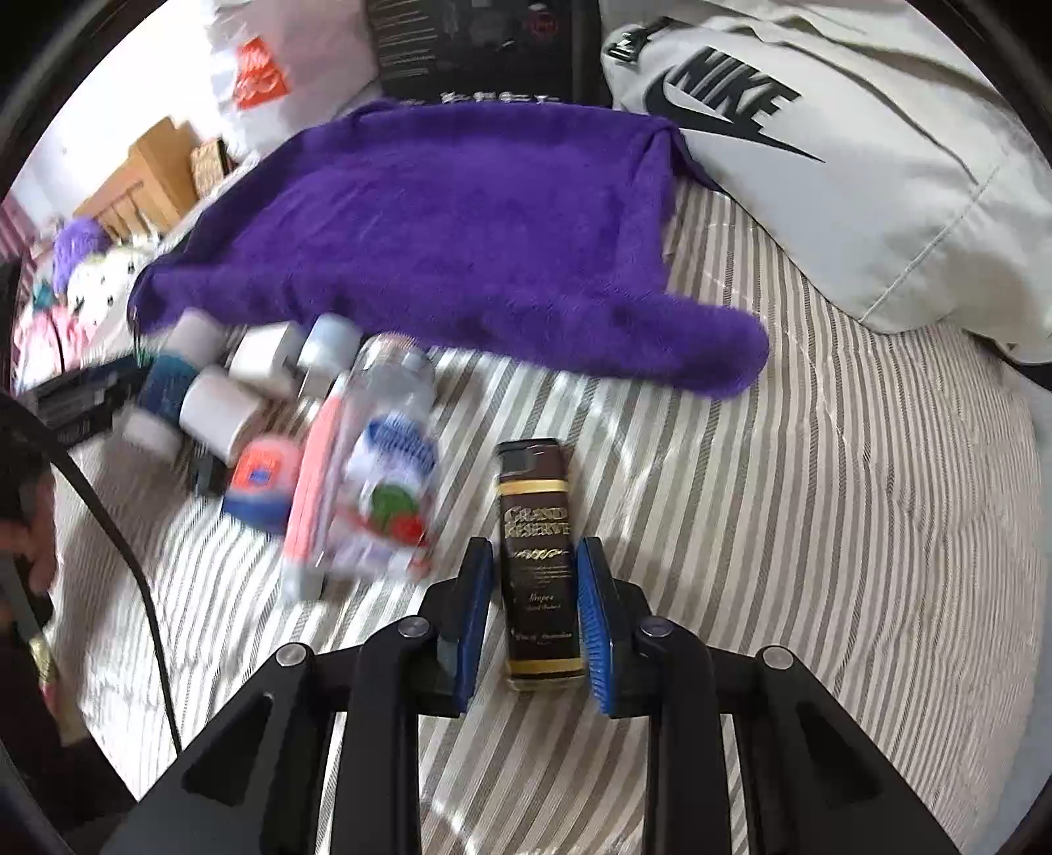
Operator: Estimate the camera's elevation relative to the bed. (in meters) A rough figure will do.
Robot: 0.13 m.
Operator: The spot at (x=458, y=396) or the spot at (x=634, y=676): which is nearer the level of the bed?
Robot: The spot at (x=458, y=396).
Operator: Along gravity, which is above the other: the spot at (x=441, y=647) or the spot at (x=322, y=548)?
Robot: The spot at (x=441, y=647).
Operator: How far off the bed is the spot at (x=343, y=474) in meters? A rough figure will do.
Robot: 0.03 m.
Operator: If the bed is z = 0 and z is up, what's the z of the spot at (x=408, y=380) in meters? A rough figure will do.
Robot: 0.02 m.
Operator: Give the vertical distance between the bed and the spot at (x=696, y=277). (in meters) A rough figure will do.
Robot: 0.00 m.
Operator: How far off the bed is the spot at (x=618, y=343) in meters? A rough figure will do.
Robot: 0.03 m.
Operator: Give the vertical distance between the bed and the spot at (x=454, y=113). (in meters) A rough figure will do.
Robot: 0.03 m.
